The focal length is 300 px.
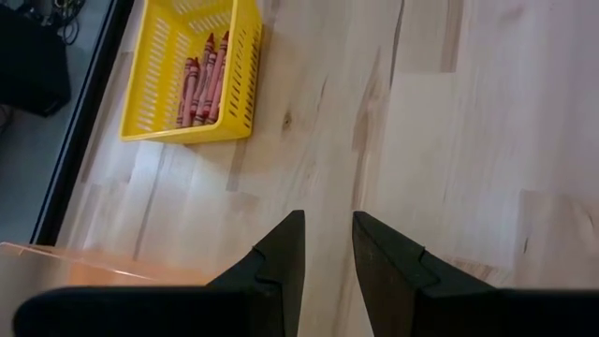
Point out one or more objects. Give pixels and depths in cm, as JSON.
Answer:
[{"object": "yellow bin", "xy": [150, 89], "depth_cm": 28.7}]

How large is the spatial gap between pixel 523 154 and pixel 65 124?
247.9cm

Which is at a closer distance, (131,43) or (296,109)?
(296,109)

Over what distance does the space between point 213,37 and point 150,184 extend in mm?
168

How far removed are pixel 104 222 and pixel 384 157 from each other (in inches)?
12.03

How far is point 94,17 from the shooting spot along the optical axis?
2127mm

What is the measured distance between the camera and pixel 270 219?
24.8 cm

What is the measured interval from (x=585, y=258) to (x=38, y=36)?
2.828m

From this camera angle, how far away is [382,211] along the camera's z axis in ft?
0.703

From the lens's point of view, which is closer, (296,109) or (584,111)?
(584,111)

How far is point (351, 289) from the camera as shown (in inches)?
8.29

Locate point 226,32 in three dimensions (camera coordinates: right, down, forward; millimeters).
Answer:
(-78, -143, 310)

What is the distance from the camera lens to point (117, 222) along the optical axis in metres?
0.323

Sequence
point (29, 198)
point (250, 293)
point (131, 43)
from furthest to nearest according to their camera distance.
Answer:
point (29, 198), point (131, 43), point (250, 293)

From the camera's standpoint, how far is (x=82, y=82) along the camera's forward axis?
37.6 centimetres

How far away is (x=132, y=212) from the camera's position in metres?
0.316

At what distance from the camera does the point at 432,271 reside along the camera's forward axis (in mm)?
64

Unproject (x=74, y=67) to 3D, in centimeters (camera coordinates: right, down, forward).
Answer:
(-158.1, -71.7, 208.1)
